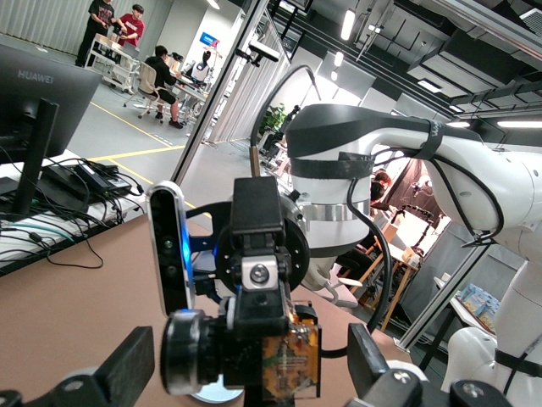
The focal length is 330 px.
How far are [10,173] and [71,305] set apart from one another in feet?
1.91

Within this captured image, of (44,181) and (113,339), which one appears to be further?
(44,181)

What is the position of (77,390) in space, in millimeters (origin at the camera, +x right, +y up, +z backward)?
(-60, -56, -100)

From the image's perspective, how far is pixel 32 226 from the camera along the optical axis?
0.90 metres

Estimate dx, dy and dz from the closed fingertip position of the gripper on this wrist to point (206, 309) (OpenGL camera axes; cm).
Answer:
(-18.8, -23.8, -80.1)

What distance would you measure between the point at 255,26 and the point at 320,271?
1462mm

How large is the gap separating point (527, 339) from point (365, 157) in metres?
0.42

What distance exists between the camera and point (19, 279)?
743 millimetres

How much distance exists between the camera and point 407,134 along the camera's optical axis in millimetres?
416

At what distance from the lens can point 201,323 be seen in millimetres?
163

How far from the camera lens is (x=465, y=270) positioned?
4.509ft

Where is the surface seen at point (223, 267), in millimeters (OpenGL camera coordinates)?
(-38, -45, -247)

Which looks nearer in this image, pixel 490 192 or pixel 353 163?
pixel 353 163

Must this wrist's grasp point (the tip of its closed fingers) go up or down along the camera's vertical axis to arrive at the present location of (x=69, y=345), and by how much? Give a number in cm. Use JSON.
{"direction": "down", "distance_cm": 22.0}

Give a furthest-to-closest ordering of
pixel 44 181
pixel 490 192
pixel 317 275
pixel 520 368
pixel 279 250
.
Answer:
pixel 317 275, pixel 44 181, pixel 520 368, pixel 490 192, pixel 279 250

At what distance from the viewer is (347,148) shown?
39.4 cm

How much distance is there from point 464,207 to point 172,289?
41.1cm

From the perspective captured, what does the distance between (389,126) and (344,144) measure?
0.07m

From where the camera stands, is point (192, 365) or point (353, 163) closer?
point (192, 365)

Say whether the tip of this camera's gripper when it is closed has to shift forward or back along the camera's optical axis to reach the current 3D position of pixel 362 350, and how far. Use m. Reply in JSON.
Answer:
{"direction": "back", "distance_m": 0.039}

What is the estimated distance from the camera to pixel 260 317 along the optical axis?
0.15 metres

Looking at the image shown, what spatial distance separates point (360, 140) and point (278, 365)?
306mm

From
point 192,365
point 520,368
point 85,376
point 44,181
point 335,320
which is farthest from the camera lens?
point 335,320

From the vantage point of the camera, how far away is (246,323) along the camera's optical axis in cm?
14.9

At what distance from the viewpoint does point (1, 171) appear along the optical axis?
1026 mm

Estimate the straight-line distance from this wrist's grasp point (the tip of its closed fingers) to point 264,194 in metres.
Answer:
0.09

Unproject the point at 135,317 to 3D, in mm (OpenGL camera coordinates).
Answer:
(-344, -276, -816)
